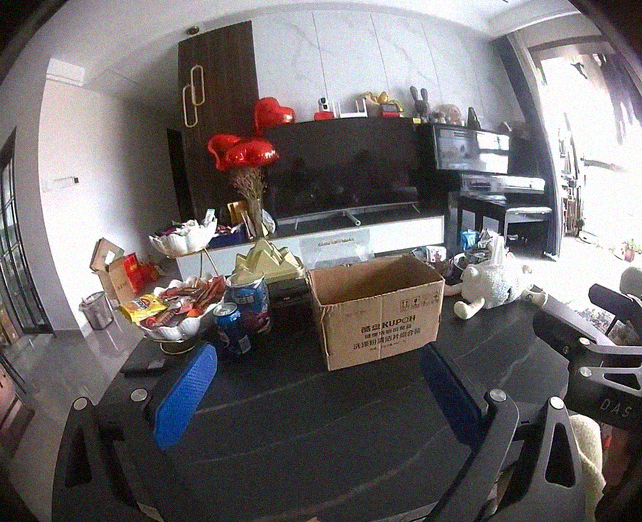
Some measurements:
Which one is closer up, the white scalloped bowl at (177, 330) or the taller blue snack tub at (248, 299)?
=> the white scalloped bowl
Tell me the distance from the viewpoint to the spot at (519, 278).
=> 0.498 metres
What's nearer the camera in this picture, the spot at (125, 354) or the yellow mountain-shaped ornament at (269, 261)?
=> the yellow mountain-shaped ornament at (269, 261)
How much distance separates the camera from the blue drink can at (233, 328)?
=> 0.476 metres
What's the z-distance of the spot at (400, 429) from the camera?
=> 0.300 metres
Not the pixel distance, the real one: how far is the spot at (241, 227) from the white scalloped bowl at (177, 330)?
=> 1.255 metres
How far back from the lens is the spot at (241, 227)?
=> 1.611 metres
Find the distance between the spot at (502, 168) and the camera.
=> 1.636 metres
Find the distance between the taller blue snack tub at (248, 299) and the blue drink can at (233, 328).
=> 0.083 metres
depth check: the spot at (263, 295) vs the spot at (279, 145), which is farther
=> the spot at (279, 145)
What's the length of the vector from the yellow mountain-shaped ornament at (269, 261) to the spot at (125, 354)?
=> 1.336 metres
